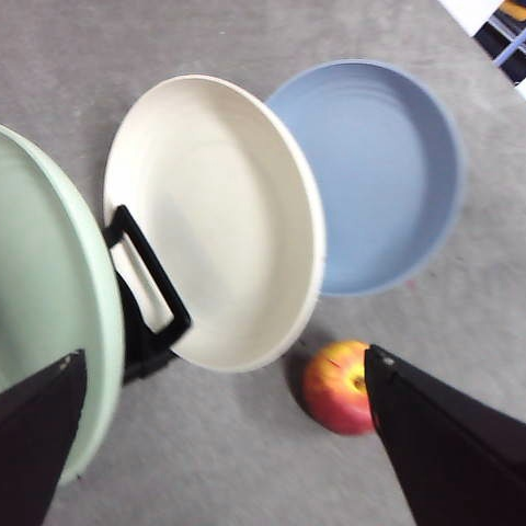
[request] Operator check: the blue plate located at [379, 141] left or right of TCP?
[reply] The side of the gripper that the blue plate located at [379, 141] is on is the right.
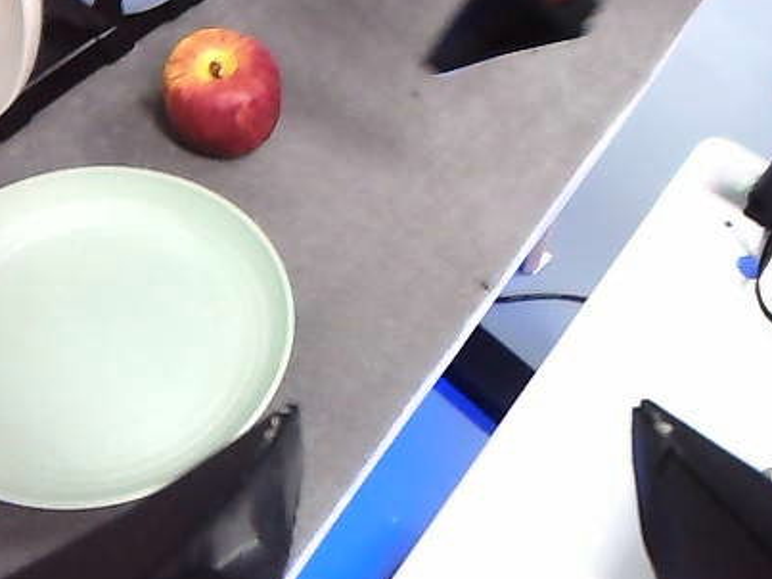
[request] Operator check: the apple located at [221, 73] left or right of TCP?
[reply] The side of the gripper that the apple located at [221, 73] is on is the left.
